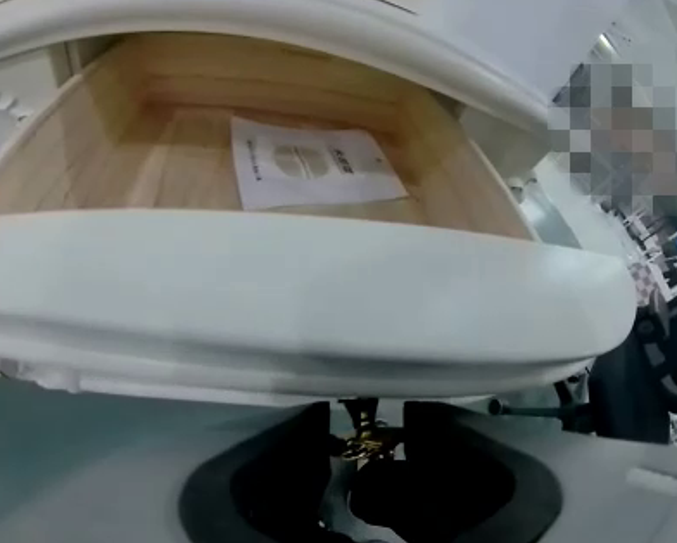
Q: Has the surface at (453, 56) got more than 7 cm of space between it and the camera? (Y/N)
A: Y.
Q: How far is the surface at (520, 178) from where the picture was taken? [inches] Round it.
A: 11 in.
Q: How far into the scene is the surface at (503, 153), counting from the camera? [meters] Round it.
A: 0.24 m.
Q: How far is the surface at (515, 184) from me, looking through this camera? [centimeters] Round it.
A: 27 cm.
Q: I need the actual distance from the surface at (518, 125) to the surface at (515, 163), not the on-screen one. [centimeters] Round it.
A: 8 cm.
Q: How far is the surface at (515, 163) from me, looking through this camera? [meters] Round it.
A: 0.25 m.
